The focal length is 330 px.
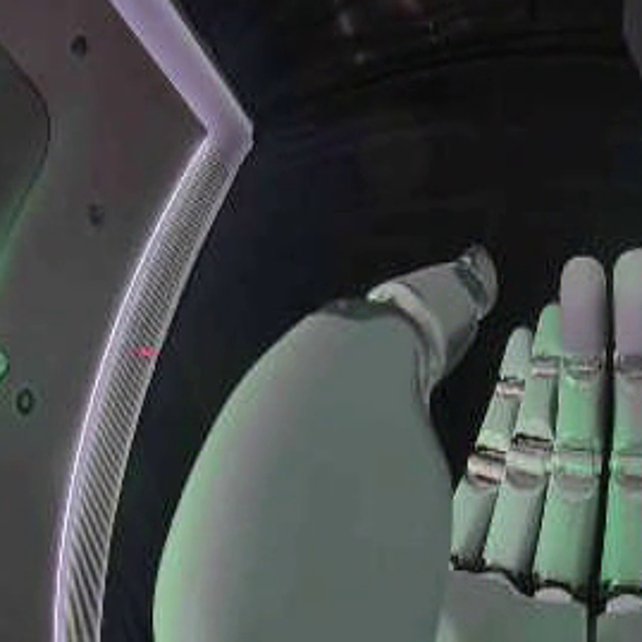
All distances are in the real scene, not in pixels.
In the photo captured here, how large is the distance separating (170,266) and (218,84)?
69.8 cm

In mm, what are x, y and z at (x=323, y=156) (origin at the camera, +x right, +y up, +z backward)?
(-9, 487, -1165)

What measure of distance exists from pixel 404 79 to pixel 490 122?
497mm

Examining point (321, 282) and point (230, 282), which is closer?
point (321, 282)

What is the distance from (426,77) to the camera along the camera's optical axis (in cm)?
108.0

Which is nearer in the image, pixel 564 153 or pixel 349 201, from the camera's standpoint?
pixel 564 153

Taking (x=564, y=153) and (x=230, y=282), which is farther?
(x=230, y=282)

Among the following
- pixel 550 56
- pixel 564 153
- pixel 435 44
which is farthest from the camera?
pixel 435 44

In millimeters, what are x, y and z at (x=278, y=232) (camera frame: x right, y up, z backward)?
(-148, 236, -1091)

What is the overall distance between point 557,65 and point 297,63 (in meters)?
1.087

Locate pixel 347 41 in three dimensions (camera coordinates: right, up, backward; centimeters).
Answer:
(5.0, 95.4, -121.6)

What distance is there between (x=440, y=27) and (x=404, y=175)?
61.6 centimetres

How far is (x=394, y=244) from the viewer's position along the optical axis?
78.0 centimetres

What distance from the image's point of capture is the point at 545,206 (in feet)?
1.885

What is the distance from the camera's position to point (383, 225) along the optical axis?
832 mm

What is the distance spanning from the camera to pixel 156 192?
4.227 ft

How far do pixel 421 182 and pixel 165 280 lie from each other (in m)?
1.016

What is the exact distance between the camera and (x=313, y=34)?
4.144 feet

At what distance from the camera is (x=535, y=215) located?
0.581m

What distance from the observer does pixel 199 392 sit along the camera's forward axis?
0.976 m

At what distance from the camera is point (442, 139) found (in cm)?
86.4

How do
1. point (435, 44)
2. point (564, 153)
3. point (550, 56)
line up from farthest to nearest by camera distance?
point (435, 44)
point (550, 56)
point (564, 153)

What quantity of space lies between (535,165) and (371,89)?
0.824m
